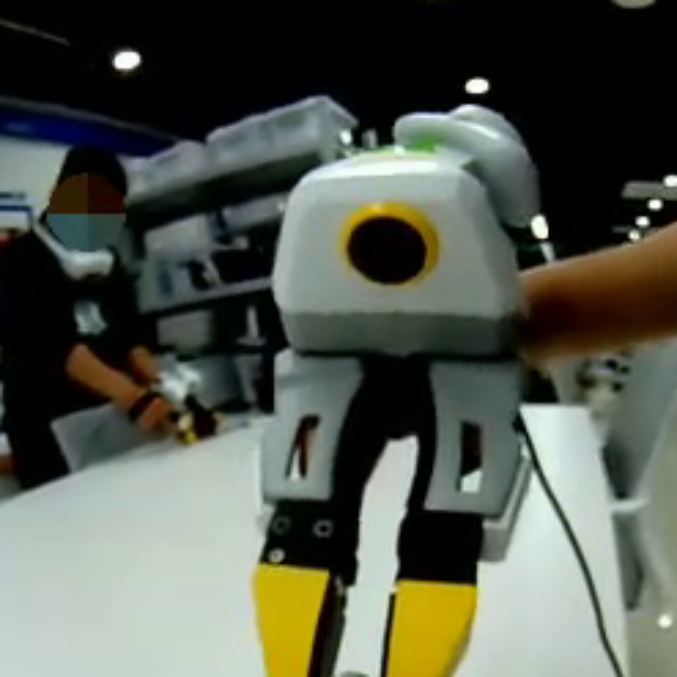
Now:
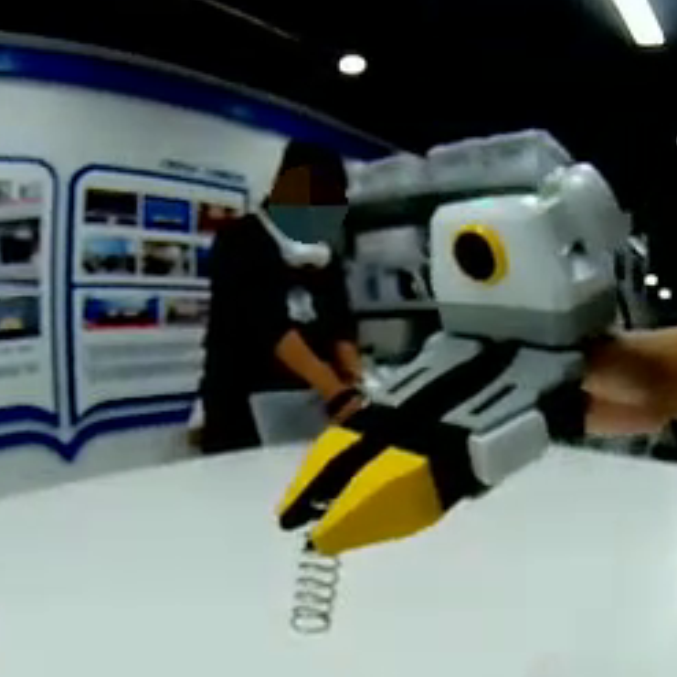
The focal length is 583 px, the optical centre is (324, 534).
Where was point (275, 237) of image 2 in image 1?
[54, 250]
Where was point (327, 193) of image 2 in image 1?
[106, 197]
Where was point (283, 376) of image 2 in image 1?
[80, 394]
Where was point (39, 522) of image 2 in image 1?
out of view
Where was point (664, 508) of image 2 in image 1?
hidden
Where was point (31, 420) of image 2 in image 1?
out of view
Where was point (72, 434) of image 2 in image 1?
out of view
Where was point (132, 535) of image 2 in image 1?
out of view
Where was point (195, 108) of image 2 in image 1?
out of view
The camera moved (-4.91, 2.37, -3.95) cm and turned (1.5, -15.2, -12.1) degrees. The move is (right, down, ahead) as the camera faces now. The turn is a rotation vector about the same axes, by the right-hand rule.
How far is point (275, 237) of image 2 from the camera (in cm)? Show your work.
Same point in image 1: (54, 250)
Lens distortion: too large to triangulate
Depth by eye ≈ 147.5 cm
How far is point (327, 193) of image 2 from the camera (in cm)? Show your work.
Same point in image 1: (106, 197)
Lens distortion: too large to triangulate
Depth by eye ≈ 144.8 cm
